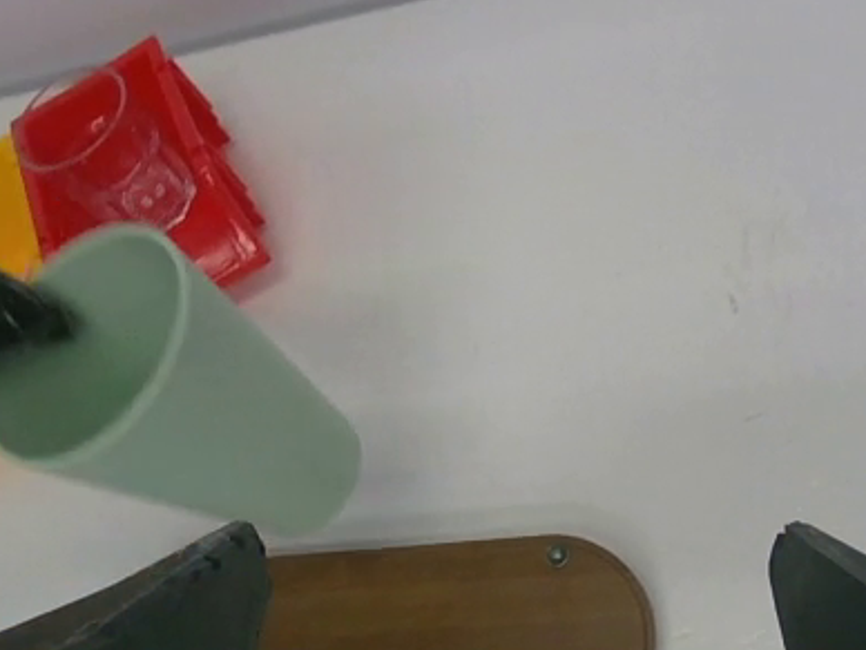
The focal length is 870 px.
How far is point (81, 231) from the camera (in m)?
0.58
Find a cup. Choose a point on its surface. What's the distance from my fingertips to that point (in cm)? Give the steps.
Where the fingertips would meet: at (519, 542), depth: about 14.9 cm
Cup: at (170, 400), depth: about 27.4 cm
Ahead = object depth - fingertip depth = 27.4 - 14.9 = 12.5 cm
Right of the fingertips: about -11.2 cm
Down from the fingertips: about -3.0 cm
Distance = sqrt(ahead^2 + right^2 + down^2) = sqrt(12.5^2 + (-11.2)^2 + (-3.0)^2) = 17.0 cm
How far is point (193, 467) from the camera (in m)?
0.30
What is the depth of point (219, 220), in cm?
55.0
